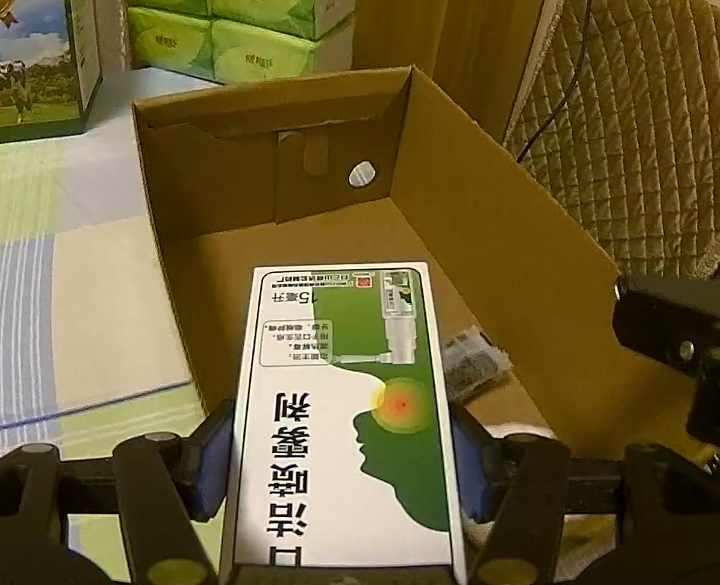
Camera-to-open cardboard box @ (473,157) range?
36.8cm

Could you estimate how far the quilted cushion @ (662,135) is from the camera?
63.7cm

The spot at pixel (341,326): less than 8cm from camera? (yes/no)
no

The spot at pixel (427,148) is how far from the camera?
41.8cm

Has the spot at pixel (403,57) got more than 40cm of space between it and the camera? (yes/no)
yes

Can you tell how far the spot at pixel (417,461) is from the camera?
12.6cm

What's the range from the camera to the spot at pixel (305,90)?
37.4cm

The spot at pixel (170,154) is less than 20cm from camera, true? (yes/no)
no

